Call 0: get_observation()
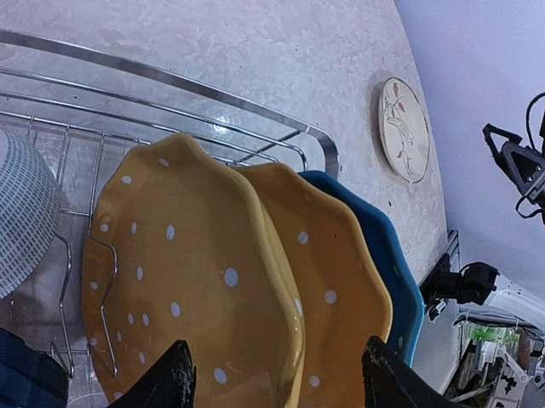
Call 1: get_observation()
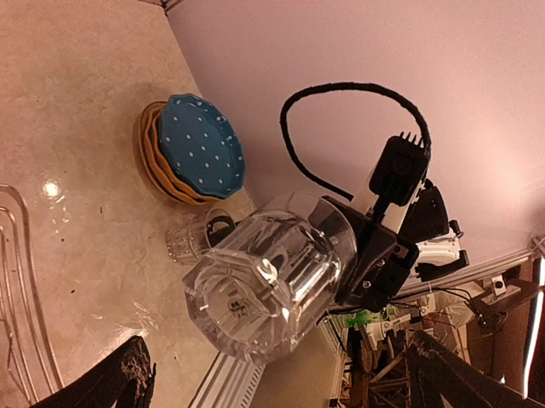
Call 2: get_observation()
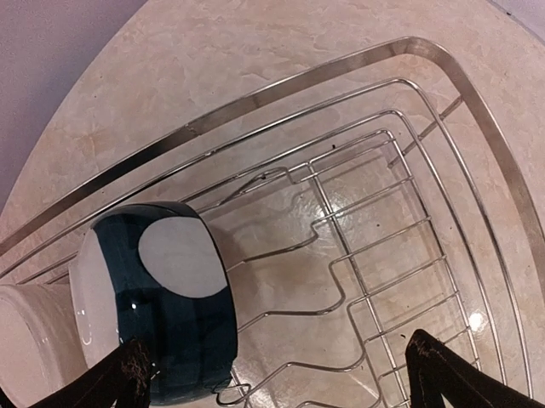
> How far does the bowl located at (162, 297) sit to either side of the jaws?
left: 1.7 in
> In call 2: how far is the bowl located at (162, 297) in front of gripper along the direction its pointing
around 0.7 in
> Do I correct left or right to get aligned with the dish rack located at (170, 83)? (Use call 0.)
left
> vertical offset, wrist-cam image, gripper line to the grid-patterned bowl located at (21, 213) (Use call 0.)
up: 1.5 in
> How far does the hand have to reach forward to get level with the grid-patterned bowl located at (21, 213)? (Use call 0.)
around 1.1 in
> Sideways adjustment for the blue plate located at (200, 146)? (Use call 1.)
left: 4.8 in
